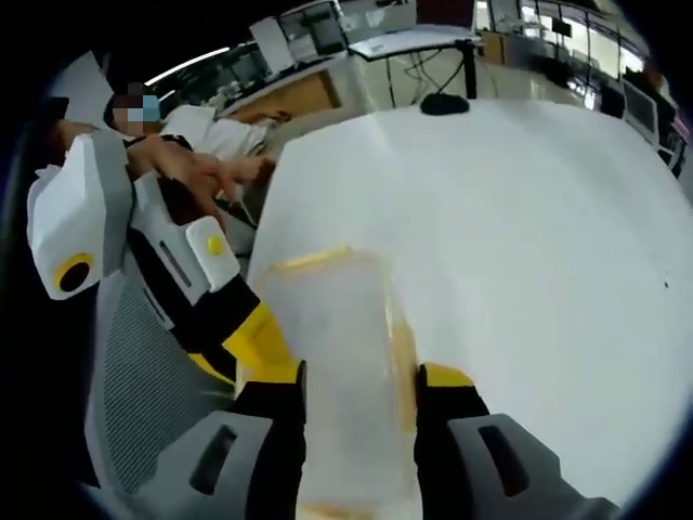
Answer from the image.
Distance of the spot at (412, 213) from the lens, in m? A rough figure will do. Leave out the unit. 0.24
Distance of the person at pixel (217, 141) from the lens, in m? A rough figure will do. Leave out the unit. 0.62
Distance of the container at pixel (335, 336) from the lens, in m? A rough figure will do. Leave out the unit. 0.20
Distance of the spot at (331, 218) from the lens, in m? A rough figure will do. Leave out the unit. 0.28
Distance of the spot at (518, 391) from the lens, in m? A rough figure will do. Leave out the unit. 0.13
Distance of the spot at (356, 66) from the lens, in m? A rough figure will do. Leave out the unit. 1.36
